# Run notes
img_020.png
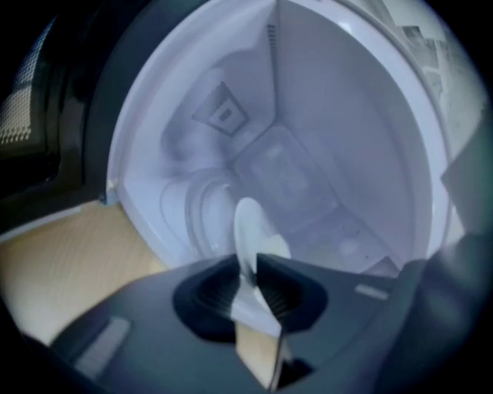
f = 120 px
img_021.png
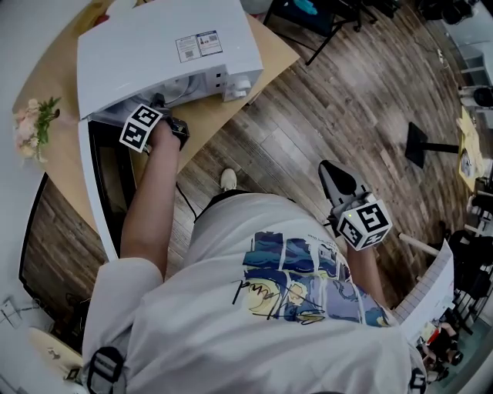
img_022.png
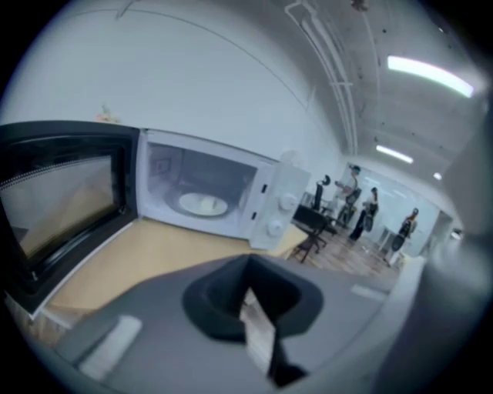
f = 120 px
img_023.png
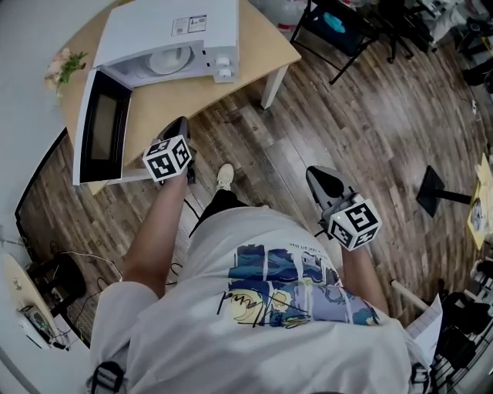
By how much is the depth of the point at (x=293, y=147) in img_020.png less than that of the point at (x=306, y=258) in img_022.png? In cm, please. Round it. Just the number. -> 110
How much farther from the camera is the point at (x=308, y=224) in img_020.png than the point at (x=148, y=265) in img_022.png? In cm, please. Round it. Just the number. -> 10
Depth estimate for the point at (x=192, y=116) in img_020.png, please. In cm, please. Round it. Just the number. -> 8
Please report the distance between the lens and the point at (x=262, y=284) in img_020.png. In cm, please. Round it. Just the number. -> 9
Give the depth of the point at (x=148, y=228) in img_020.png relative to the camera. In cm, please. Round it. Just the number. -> 8
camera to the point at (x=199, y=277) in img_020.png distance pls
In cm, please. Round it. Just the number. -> 6
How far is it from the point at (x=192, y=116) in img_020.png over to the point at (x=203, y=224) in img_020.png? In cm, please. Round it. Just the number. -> 11
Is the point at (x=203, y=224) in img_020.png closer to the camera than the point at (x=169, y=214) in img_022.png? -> Yes
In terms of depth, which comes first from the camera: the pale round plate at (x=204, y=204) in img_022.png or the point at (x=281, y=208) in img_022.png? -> point at (x=281, y=208) in img_022.png
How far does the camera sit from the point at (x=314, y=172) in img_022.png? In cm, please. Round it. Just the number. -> 243
